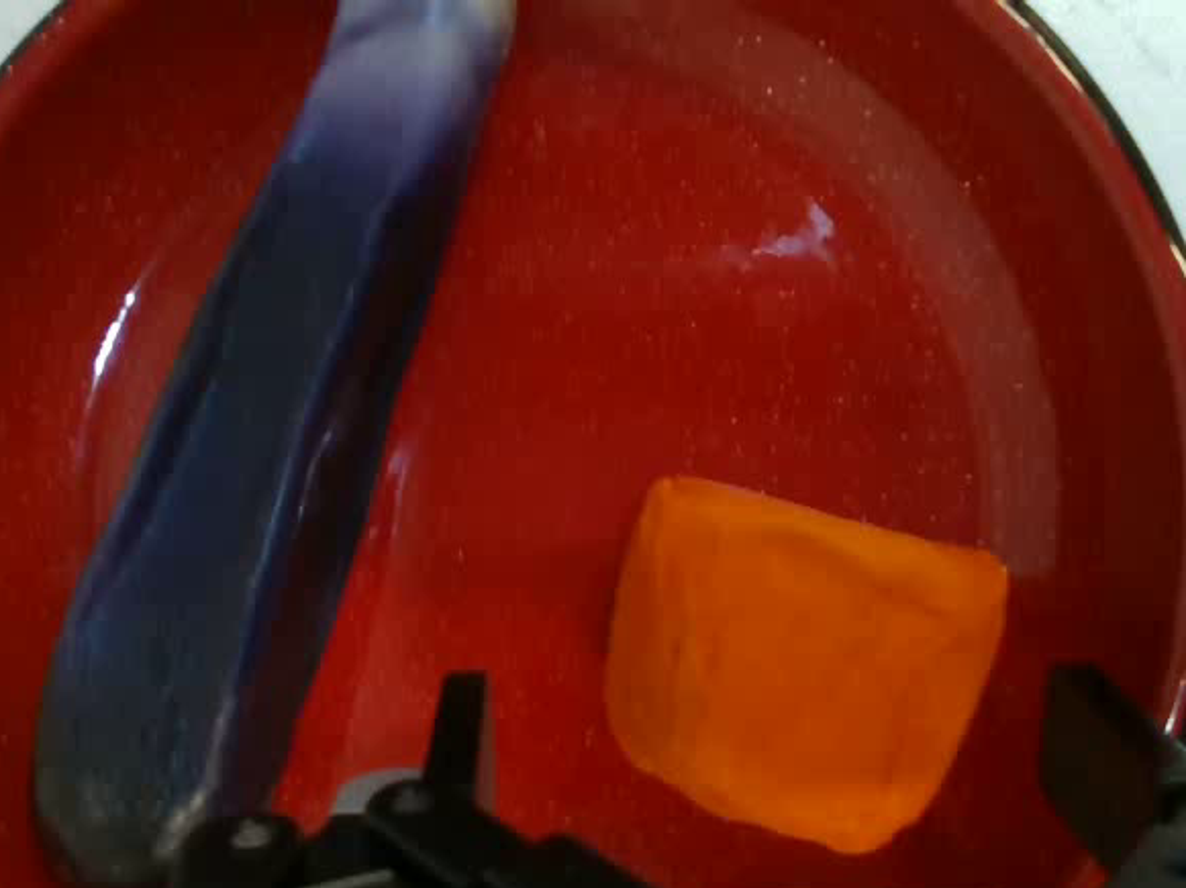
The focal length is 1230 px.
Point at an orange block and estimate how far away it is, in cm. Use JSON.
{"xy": [799, 662], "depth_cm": 18.0}
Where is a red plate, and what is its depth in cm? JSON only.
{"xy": [697, 268], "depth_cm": 24.9}
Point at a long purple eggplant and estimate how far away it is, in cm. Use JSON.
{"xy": [270, 513], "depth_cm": 21.9}
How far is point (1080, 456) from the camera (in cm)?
22.6
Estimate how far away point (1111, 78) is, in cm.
24.4
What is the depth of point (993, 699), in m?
0.23
